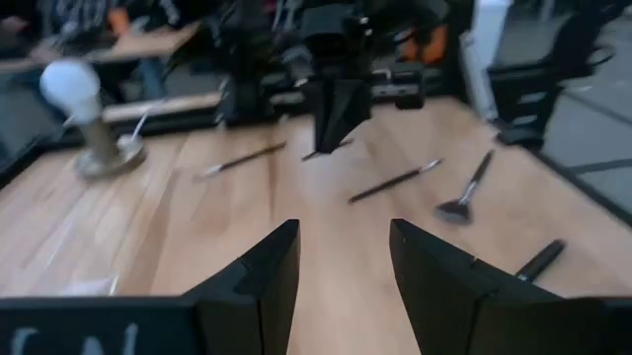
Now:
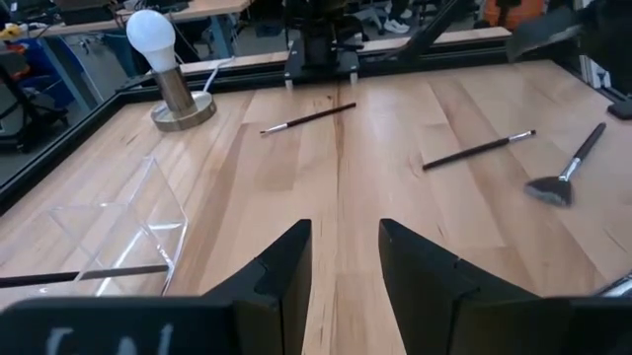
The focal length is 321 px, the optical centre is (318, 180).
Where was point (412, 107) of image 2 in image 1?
hidden
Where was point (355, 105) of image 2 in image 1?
[285, 144]
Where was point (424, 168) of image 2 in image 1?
[350, 200]
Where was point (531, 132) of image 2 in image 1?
[438, 161]
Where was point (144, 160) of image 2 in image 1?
[66, 215]
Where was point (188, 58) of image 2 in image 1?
[117, 96]
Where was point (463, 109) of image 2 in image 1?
[382, 144]
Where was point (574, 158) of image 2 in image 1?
[471, 182]
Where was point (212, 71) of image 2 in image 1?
[141, 117]
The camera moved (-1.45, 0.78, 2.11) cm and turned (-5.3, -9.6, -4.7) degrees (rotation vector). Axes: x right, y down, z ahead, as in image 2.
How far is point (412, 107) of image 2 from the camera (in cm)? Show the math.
In image 1: hidden, so can't triangulate
Estimated depth ≈ 42.9 cm
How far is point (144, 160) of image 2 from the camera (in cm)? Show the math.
In image 1: (66, 215)
Lens distortion: small
Corrected for the turn = (66, 215) rotated by (5.3, 9.6, 4.7) degrees = (143, 167)
Shift in y = 167 - 160 = 7 px, too small to triangulate
Estimated depth ≈ 40.4 cm
